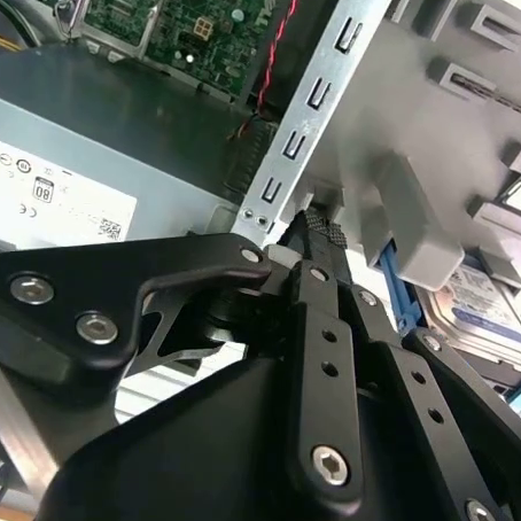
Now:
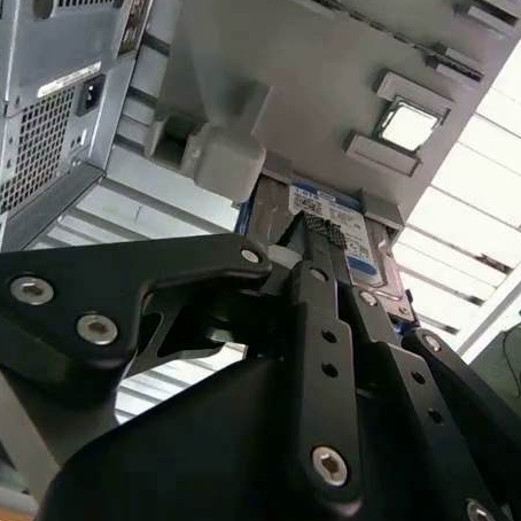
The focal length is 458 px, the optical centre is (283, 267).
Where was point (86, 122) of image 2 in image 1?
hidden
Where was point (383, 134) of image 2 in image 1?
[508, 201]
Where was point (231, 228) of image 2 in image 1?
hidden
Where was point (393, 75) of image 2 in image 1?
out of view
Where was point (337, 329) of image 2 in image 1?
on the gripper
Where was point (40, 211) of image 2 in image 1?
hidden
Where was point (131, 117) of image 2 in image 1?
hidden
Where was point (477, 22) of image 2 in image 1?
out of view
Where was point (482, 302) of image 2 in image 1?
out of view
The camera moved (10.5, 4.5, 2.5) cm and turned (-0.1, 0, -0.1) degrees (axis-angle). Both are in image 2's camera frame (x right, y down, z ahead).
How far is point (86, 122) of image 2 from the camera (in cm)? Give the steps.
In image 1: hidden, so can't triangulate
Depth ≈ 32.3 cm
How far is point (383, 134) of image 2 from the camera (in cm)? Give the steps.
In image 1: (508, 201)
Lens distortion: small
With the camera's turn undone = (508, 201) rotated by (0.1, 0, 0.1) degrees = (508, 201)
Shift in x = 508 - 383 = 125 px
Pixels from centre = 508 - 283 = 225 px
Depth = (focal length · move right - pixels from centre · move ahead) / shift = (458 · 10.5 - 225 · 2.5) / 125 = (4809 - 562.5) / 125 = 4246.5 / 125 = 34.0 cm
